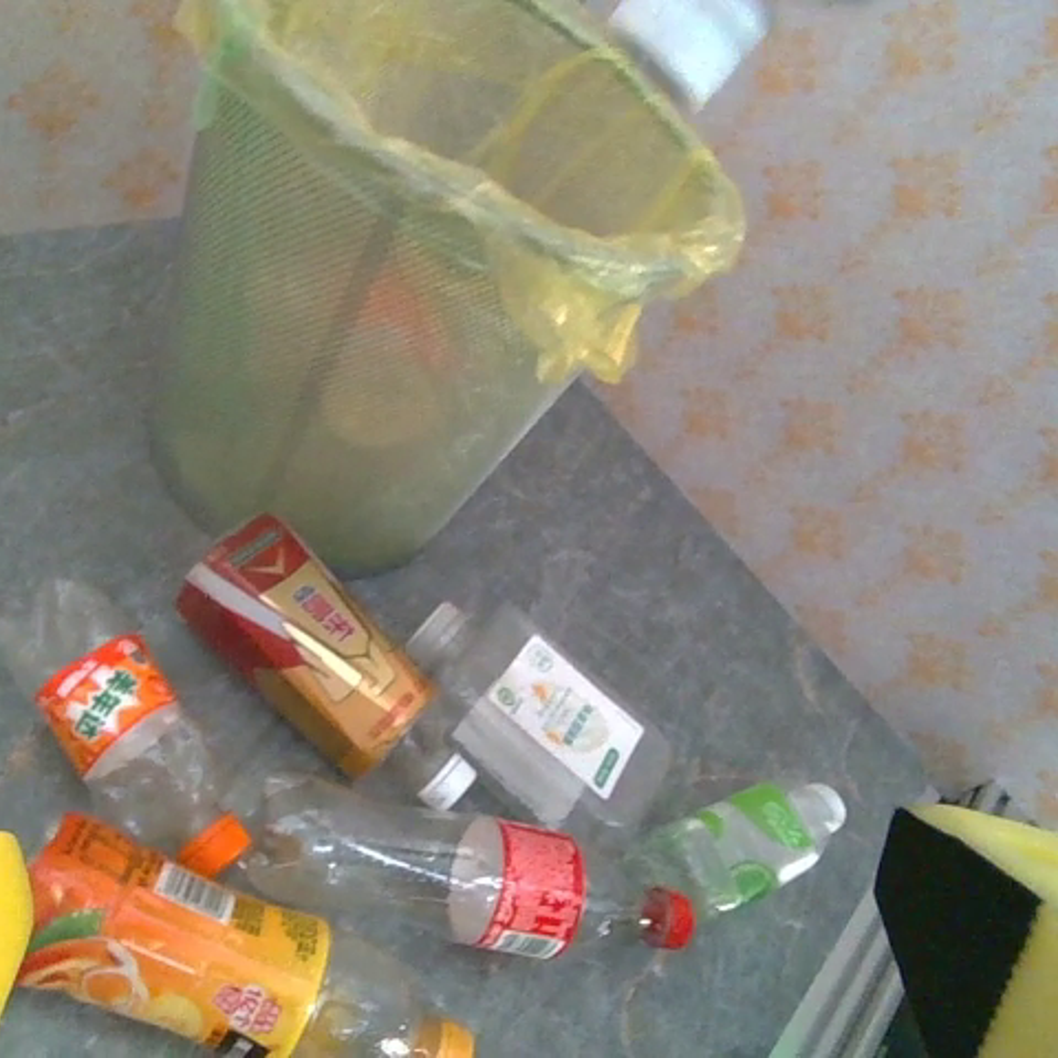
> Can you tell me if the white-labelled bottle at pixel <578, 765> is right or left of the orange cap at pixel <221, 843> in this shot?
Right
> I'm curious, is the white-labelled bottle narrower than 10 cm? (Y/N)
Y
